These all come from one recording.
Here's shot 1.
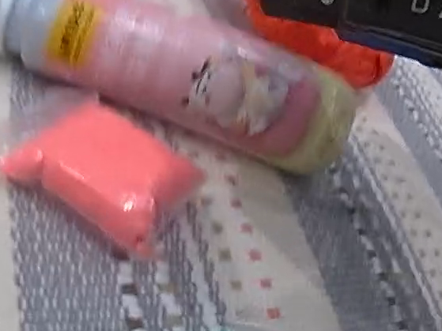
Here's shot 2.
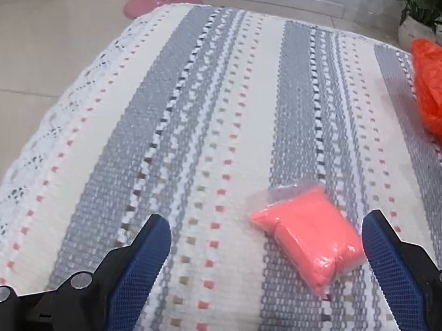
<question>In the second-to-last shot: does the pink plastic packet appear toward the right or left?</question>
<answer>Left</answer>
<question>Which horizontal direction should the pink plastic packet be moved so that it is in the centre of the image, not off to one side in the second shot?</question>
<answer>Left</answer>
